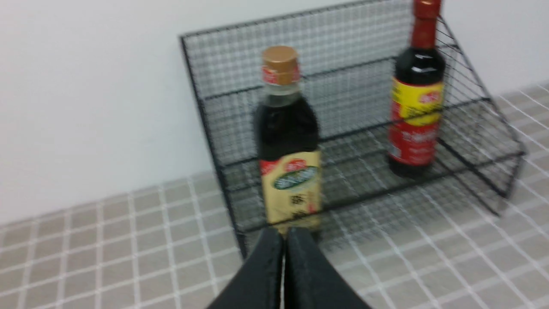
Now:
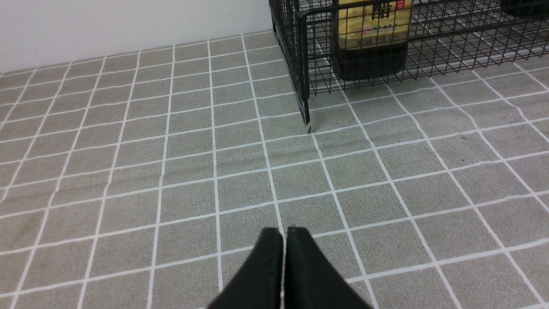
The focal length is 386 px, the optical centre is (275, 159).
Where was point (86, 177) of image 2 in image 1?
out of view
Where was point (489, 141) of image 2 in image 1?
[389, 298]
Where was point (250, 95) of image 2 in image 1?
[201, 254]
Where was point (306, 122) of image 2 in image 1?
hidden
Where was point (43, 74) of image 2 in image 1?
[5, 236]
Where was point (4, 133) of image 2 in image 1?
out of view
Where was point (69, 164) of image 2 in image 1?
out of view
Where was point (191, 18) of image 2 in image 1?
[142, 172]
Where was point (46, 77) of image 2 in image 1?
[10, 240]
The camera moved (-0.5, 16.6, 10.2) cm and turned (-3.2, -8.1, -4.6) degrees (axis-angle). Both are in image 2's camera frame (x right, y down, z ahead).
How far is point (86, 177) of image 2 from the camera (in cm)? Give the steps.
Same point in image 1: out of view, so can't triangulate
Depth ≈ 36.1 cm
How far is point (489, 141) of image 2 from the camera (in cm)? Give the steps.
Same point in image 1: (389, 298)
Lens distortion: small
Without the rotation = (389, 298) rotated by (3.2, 8.1, 4.6) degrees = (437, 292)
Shift in y = 292 − 141 = 151 px
Pixels from centre = 292 − 159 = 133 px
Depth = (focal length × move down − pixels from centre × move ahead) ÷ shift = (386 × 16.6 − 133 × 10.2) ÷ 151 = (6407.6 − 1356.6) ÷ 151 = 5051 ÷ 151 = 33.5 cm
